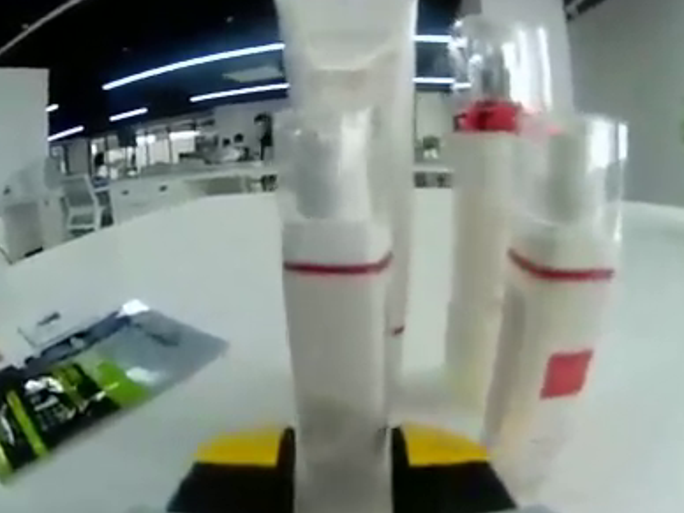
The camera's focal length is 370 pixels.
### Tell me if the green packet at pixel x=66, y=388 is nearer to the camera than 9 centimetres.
nope

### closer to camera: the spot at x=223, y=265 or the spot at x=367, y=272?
the spot at x=367, y=272

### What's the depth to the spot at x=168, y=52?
~374.6 centimetres

